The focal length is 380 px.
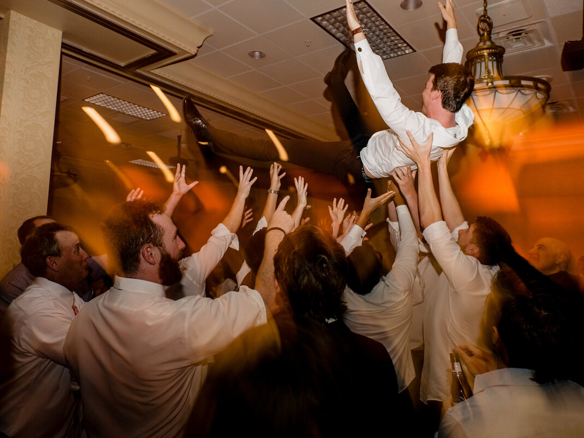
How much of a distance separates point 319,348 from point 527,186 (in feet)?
23.0

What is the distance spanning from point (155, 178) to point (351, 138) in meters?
7.71

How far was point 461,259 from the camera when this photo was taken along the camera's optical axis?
168 cm

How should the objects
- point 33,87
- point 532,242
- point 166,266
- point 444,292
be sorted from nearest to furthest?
point 166,266 < point 444,292 < point 33,87 < point 532,242

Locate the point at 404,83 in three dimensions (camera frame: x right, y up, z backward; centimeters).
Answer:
(127, 153, -434)

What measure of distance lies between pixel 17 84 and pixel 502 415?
3.37m

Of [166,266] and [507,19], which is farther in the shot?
[507,19]

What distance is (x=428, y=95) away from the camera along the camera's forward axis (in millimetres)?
2209

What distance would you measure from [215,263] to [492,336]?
125 centimetres

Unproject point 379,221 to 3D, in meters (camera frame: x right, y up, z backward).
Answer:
(1.73, -0.05, -7.63)

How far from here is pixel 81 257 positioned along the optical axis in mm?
1951

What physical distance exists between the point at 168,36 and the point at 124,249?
7.97ft

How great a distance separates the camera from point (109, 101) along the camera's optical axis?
4.97m

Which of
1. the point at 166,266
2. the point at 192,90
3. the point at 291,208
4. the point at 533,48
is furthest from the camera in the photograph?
the point at 291,208

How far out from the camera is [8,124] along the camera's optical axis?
2668mm

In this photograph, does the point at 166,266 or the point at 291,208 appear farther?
the point at 291,208

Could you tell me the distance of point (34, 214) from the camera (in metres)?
2.73

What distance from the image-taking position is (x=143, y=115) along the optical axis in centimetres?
555

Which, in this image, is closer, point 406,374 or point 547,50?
point 406,374

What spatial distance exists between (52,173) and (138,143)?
424cm

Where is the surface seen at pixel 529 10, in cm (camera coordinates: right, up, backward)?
(185, 162, -299)

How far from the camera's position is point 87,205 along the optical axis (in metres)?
8.98

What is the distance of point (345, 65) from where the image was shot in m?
3.40
